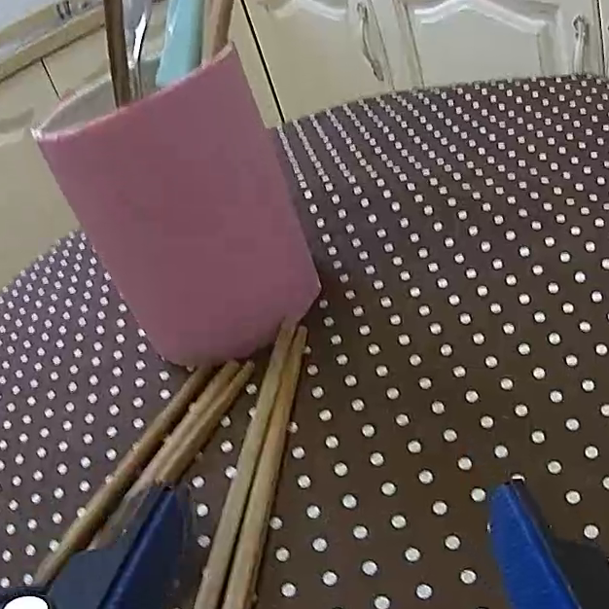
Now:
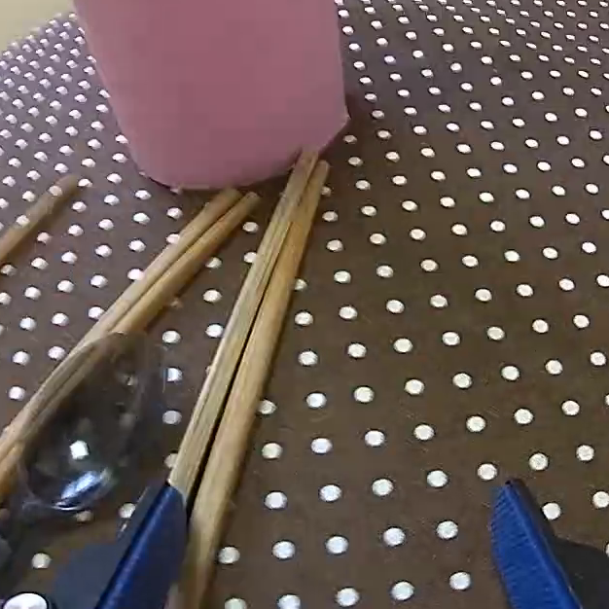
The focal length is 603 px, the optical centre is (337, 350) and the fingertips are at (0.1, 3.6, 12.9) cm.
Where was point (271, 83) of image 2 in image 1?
[244, 272]
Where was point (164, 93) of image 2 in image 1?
[164, 293]
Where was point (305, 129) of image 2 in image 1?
[284, 303]
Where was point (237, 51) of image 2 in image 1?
[212, 258]
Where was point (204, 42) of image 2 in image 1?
[185, 257]
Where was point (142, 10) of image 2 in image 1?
[133, 239]
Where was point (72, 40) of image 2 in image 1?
[88, 251]
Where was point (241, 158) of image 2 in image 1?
[236, 334]
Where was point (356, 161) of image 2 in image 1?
[329, 321]
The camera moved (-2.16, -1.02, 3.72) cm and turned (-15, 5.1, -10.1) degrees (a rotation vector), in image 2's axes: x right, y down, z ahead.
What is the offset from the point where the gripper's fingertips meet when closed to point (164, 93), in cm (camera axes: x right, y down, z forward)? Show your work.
Match in image 1: (164, 293)
Lens distortion: too large to triangulate
Estimated depth ≈ 15.5 cm
Right of the camera ≈ -4.9 cm
Down from the camera ≈ -7.3 cm
From the fingertips = (right, down, depth) − fingertips = (-4.9, -7.3, 15.5) − (0.1, 3.6, 12.9) = (-5.0, -10.9, 2.6) cm
Between the fingers? no
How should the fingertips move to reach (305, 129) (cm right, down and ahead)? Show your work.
Match in image 1: (284, 303)
Lens distortion: small
Corrected for the turn = (284, 303) rotated by (15, -5.1, 10.1) degrees = (249, 122)
Shift in x = 249 − 305 = -56 px
Pixels from centre = 249 − 337 = -88 px
Depth = (focal length × move right − pixels from centre × move ahead) ÷ shift = (603 × (-2.16) − (-88) × 3.72) ÷ (-56) = (-1302.48 − (-327.36)) ÷ (-56) = -975.12 ÷ (-56) = 17.4 cm
Right of the camera ≈ -1.0 cm
Down from the camera ≈ -6.7 cm
From the fingertips = (right, down, depth) − fingertips = (-1.0, -6.7, 17.4) − (0.1, 3.6, 12.9) = (-1.1, -10.3, 4.5) cm
Between the fingers? no
